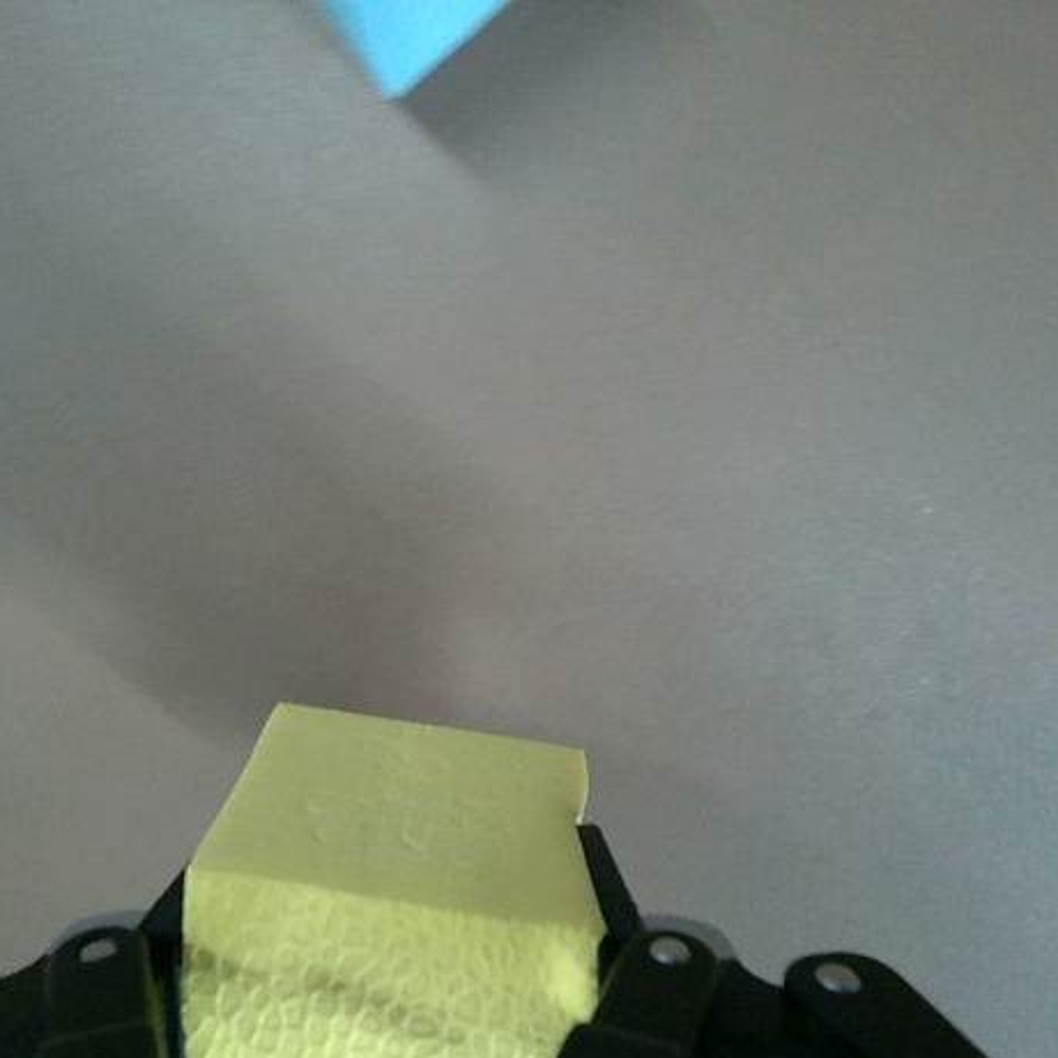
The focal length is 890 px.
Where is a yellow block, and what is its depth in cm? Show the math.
Pixel: (396, 925)
Edges: (185, 902), (600, 922)
Size in the image = √((600 - 185)² + (922 - 902)²) = 415 px
Real size ≈ 5.8 cm
Depth = focal length · real size / size in the image = 890 · 5.8 / 415 = 12.4 cm
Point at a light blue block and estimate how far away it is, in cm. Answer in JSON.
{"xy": [401, 40], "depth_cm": 19.0}
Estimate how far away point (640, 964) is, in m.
0.112
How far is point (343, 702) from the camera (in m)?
0.247
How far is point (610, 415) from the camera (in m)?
0.224
